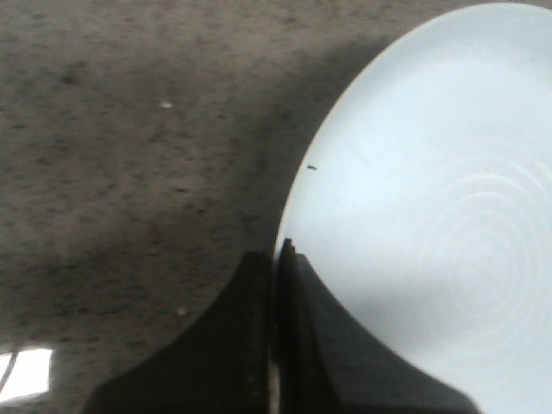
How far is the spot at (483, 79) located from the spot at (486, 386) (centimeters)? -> about 13.1 cm
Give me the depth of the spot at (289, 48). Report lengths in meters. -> about 0.193 m
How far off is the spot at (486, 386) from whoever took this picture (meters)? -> about 0.183 m
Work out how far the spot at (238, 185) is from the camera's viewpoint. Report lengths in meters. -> about 0.178 m
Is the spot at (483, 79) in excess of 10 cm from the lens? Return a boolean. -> true
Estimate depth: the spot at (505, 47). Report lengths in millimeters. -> about 175 mm
